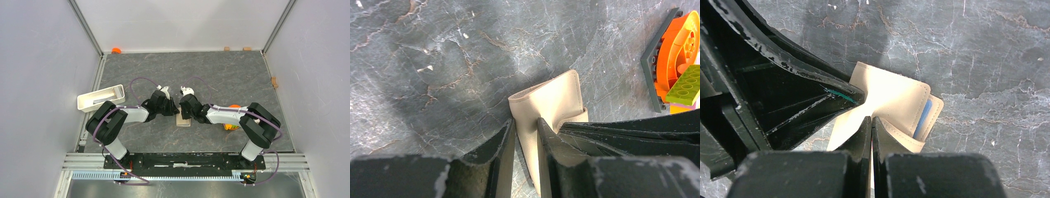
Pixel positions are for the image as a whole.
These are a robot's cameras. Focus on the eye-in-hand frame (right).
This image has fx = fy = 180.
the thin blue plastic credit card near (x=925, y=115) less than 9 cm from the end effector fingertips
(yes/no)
yes
